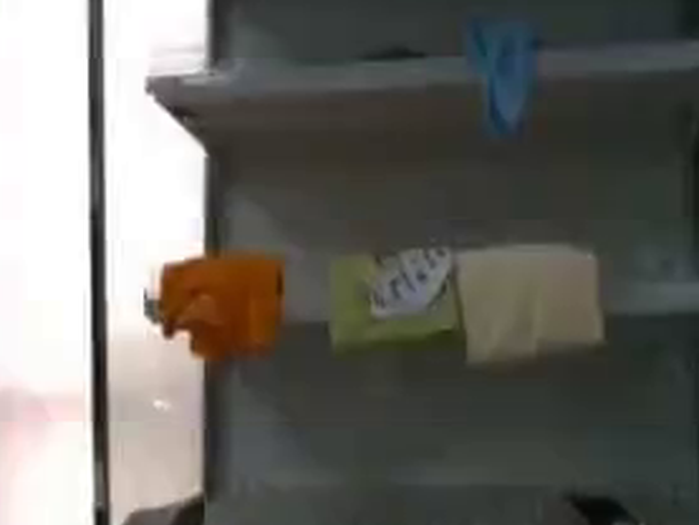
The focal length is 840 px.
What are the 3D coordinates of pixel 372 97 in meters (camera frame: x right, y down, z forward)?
(0.035, -0.252, 1.318)

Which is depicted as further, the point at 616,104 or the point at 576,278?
the point at 616,104

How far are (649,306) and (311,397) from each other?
67.2 cm

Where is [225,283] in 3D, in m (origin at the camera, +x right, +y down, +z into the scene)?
(-0.180, 0.033, 1.224)

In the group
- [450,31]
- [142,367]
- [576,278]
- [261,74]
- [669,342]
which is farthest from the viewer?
[142,367]

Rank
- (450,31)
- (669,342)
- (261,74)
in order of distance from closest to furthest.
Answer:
1. (261,74)
2. (669,342)
3. (450,31)

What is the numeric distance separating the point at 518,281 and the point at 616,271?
442mm

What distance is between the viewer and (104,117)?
3.900ft

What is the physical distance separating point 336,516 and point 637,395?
1.897 feet

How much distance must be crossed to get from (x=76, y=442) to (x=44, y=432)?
8.9cm

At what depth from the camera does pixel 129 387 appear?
1849 mm

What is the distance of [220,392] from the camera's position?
5.251 ft

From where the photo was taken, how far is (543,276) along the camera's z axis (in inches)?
45.92

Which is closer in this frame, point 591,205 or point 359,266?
point 359,266

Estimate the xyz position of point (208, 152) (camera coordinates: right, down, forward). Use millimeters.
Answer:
(-275, -210, 1655)

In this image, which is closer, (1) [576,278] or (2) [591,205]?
(1) [576,278]

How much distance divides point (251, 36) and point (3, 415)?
3.409 ft

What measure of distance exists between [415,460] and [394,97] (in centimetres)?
65.3

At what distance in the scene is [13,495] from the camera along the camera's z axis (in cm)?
191.7

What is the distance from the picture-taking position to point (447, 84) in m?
1.25

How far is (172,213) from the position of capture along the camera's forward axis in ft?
5.97

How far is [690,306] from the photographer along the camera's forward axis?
44.83 inches

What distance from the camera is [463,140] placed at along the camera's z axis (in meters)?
1.56
